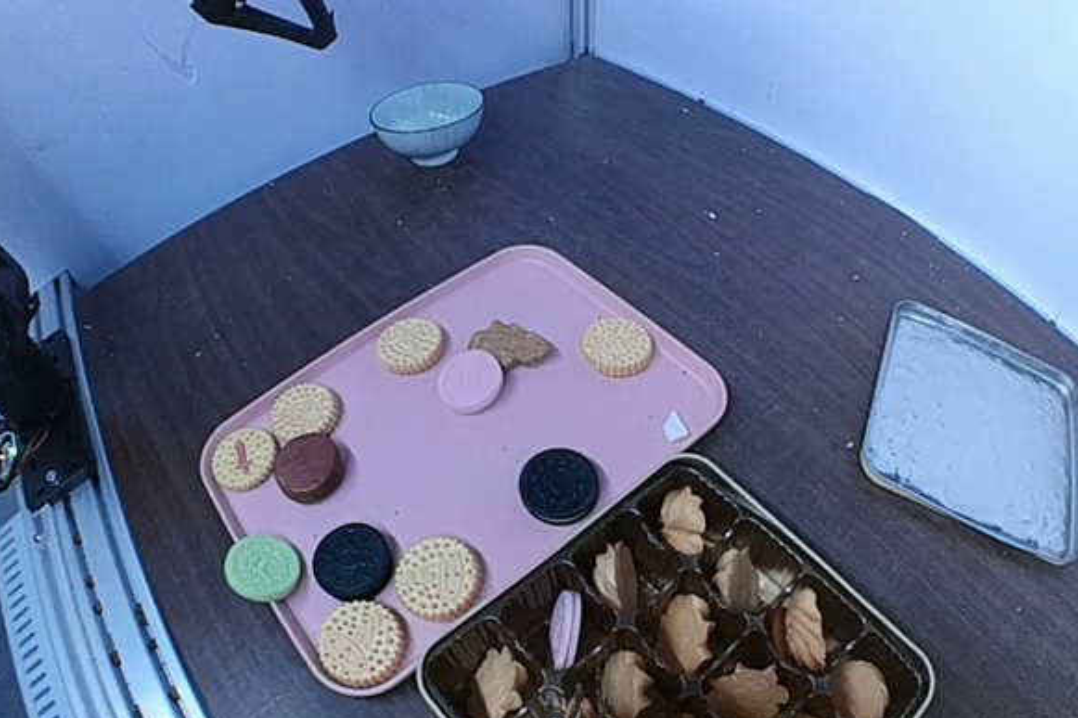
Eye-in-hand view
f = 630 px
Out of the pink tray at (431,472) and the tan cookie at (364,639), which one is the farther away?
the pink tray
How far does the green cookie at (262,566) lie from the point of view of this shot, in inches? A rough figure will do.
13 inches
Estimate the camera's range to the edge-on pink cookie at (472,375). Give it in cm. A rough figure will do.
40 centimetres
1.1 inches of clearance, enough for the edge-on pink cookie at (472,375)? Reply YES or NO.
NO
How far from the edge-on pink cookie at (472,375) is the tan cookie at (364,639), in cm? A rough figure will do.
18 centimetres
